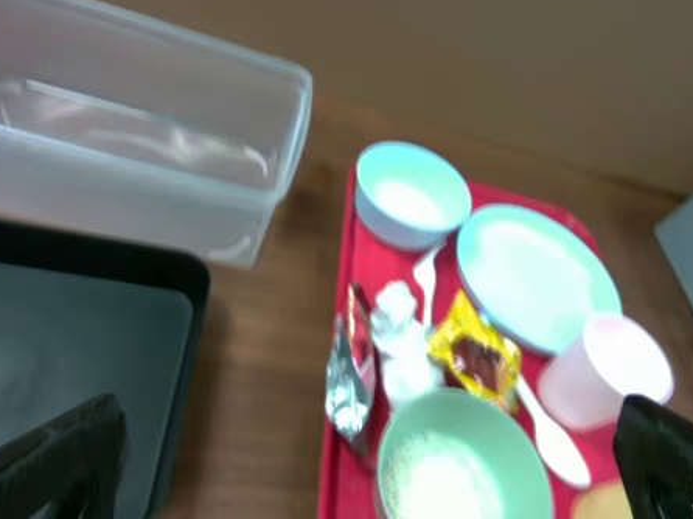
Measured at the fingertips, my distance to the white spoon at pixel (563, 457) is 35.6 cm.
